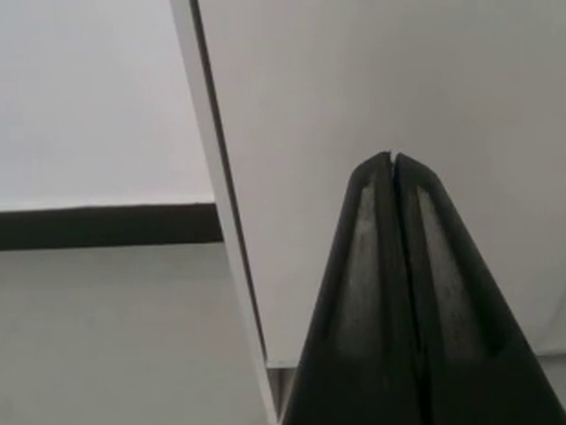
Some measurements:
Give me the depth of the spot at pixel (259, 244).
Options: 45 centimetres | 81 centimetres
45 centimetres
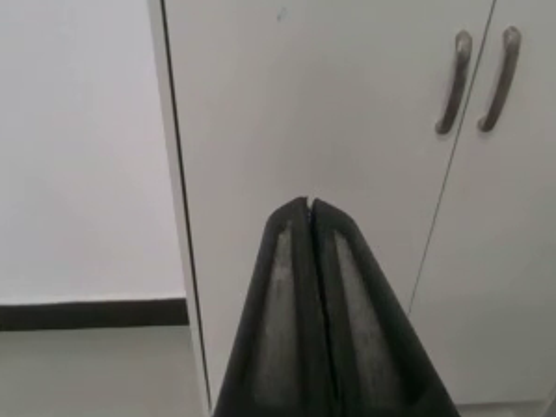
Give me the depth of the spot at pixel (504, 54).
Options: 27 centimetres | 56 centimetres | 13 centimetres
56 centimetres
